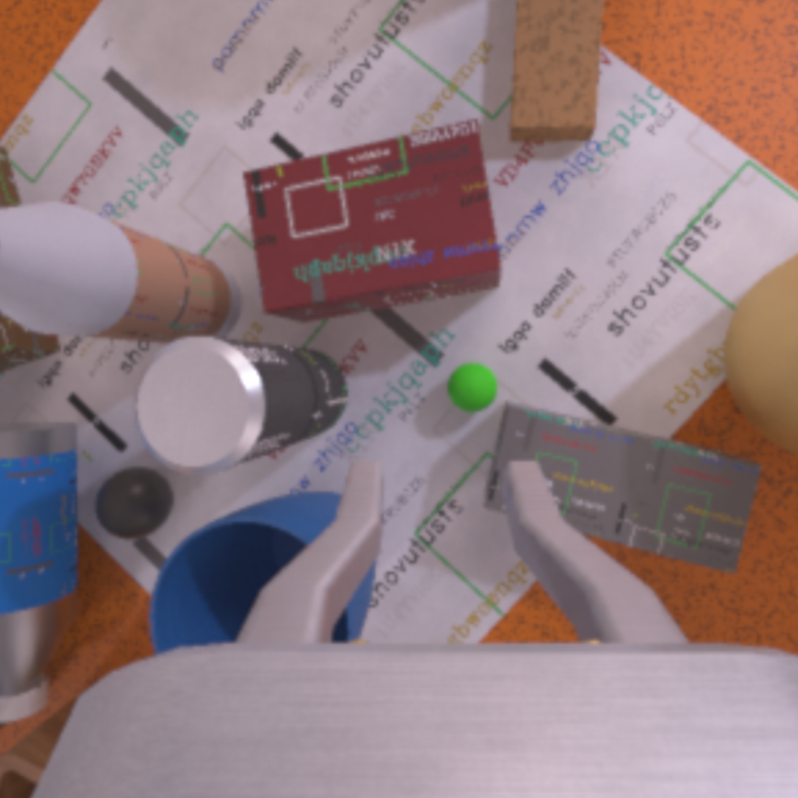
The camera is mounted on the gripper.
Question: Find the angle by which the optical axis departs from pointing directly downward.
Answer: 10°

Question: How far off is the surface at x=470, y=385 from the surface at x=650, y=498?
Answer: 0.103 meters

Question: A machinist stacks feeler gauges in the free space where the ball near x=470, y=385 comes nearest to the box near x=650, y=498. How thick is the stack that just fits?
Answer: 0.006 meters

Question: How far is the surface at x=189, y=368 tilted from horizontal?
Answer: 0°

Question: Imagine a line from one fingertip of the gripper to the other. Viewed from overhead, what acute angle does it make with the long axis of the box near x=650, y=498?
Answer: 13°

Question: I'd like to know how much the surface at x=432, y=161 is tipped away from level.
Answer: 0°

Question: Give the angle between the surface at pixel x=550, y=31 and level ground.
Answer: 0°

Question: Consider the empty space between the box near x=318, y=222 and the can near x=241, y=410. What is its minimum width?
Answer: 0.016 meters

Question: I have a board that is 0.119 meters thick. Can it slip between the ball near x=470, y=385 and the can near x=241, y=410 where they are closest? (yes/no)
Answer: no

